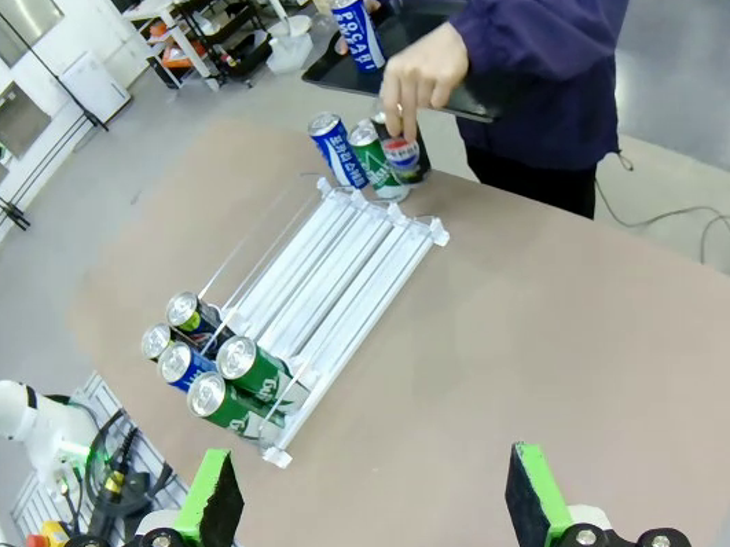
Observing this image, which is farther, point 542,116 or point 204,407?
point 542,116

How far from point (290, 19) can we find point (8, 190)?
283.6cm

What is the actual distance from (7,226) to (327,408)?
4447mm

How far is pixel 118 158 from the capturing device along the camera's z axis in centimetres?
320.7

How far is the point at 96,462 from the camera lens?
2.829 ft

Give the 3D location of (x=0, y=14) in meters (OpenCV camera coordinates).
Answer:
(-2.907, -2.093, 2.788)

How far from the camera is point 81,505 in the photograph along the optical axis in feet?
2.660

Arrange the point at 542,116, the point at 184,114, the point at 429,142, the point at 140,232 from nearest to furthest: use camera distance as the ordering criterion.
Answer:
1. the point at 542,116
2. the point at 140,232
3. the point at 429,142
4. the point at 184,114

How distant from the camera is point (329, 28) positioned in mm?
2997

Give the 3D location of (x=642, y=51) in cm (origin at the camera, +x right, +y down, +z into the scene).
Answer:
(133.3, -110.1, 199.0)

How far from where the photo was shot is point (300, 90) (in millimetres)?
2674

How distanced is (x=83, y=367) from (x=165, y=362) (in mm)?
2097

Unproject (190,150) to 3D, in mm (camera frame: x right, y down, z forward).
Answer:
(-403, -286, 1080)

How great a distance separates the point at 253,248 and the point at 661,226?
1.413 m

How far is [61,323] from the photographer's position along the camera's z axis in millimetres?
2519

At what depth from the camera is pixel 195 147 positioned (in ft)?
3.522

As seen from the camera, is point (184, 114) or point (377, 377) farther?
point (184, 114)

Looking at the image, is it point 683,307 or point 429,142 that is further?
point 429,142

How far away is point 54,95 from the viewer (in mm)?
3478

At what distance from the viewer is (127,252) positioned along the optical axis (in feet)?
3.169

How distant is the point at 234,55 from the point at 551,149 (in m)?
2.727

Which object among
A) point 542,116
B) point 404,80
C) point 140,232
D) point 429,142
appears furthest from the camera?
point 429,142

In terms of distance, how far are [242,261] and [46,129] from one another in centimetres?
396.7
